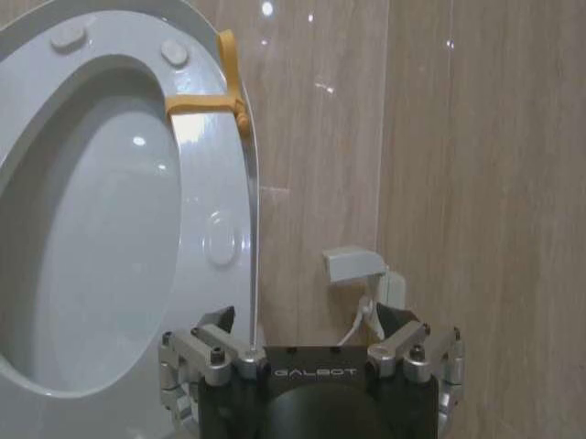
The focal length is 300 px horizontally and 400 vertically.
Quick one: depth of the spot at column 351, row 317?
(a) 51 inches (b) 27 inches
(b) 27 inches

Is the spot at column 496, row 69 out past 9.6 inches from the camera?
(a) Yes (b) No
(a) Yes

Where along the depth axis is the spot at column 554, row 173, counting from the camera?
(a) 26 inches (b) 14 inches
(b) 14 inches

